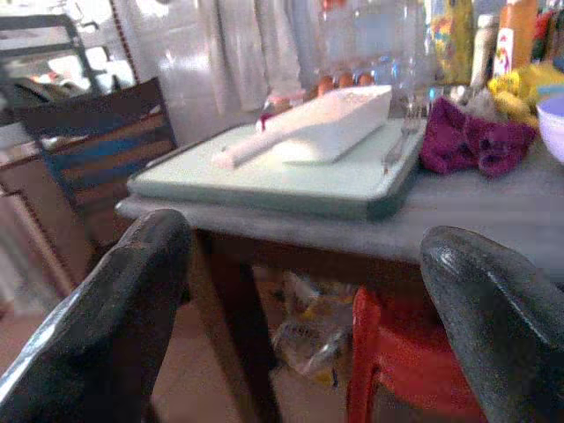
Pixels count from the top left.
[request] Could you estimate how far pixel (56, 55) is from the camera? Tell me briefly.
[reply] The camera sees pixel (56, 55) at a depth of 1095mm.
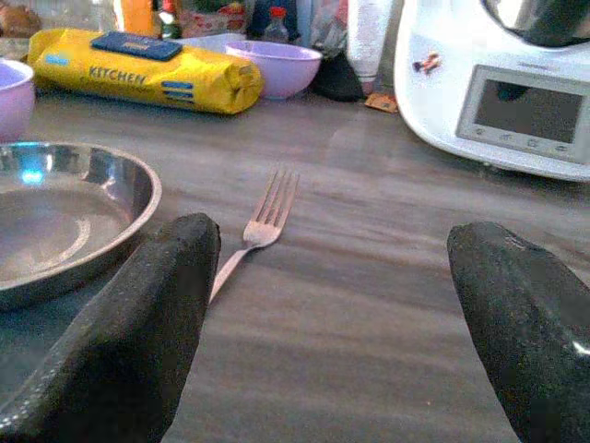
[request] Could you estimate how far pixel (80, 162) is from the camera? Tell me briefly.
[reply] The camera sees pixel (80, 162) at a depth of 252mm.
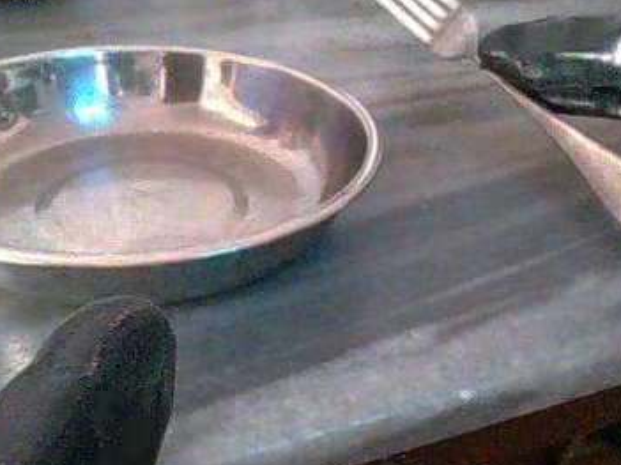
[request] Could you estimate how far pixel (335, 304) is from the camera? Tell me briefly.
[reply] The camera sees pixel (335, 304) at a depth of 215mm.
